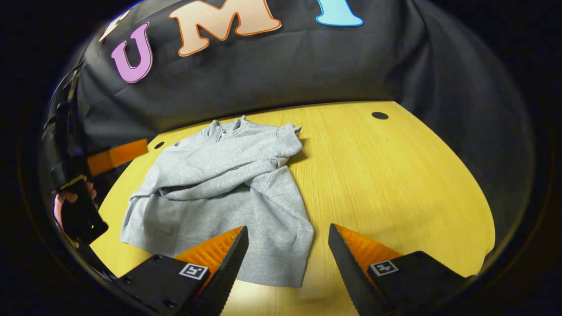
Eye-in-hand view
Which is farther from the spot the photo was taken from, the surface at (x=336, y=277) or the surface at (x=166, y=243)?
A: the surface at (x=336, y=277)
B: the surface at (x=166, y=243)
B: the surface at (x=166, y=243)
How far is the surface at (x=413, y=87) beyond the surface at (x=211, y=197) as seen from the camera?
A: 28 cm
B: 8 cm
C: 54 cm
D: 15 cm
D: 15 cm
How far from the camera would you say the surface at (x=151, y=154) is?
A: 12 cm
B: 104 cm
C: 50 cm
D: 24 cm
C: 50 cm
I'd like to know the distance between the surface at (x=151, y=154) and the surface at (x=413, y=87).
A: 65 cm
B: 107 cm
B: 107 cm
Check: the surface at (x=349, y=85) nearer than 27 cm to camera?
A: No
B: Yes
A: No
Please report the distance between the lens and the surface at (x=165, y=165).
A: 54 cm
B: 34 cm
B: 34 cm
